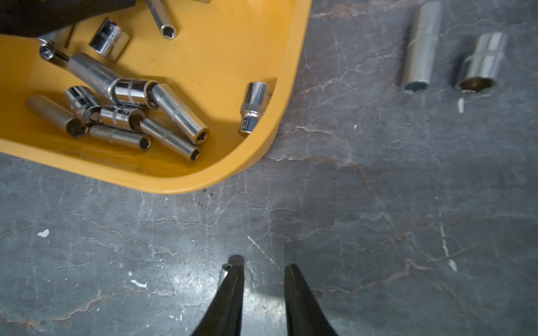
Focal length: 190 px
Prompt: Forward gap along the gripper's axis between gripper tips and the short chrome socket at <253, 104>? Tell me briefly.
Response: 2.2 in.

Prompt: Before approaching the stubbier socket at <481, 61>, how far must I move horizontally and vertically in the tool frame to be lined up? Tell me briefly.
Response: Go 4.8 in to the right and 3.6 in up.

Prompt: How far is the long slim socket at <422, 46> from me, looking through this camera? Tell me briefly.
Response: 4.4 in, roughly.

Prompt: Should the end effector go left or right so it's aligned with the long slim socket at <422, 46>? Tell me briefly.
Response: Easy: right.

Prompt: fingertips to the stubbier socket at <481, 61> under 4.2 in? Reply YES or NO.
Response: NO

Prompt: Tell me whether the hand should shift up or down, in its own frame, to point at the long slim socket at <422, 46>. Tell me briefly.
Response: It's up.

